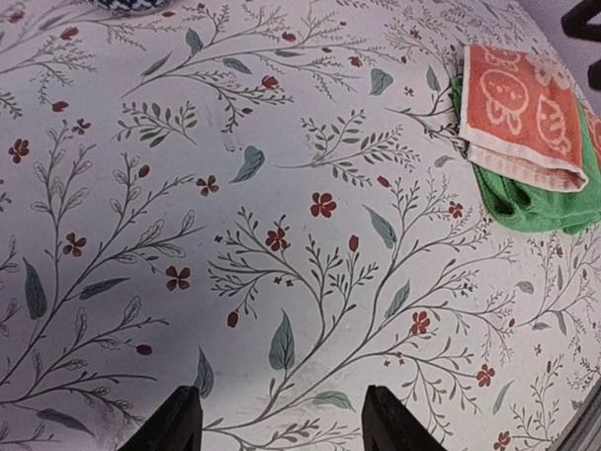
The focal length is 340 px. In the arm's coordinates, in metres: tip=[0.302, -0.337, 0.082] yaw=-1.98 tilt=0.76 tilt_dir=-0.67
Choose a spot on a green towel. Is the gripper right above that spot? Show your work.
Green towel: at (525, 208)
Going straight down, the gripper lands at: (248, 372)
Offset right in the picture ≈ 0.210 m
Offset up in the picture ≈ 0.103 m
Picture right, in the arm's axes = (cos(yaw), sin(yaw)) = (cos(-1.98), sin(-1.98)) = (-0.398, -0.917)
Picture up, in the arm's axes = (-sin(yaw), cos(yaw)) = (0.917, -0.398)
Move = offset right * picture right + offset up * picture up = 0.210 * (-0.398, -0.917) + 0.103 * (0.917, -0.398) = (0.011, -0.234) m
New position = tip + move = (0.302, -0.337) + (0.011, -0.234) = (0.313, -0.571) m
Length of the move = sqrt(0.011^2 + (-0.234)^2) = 0.234 m
Lined up (within 0.02 m)? 0.234 >= 0.02, so no
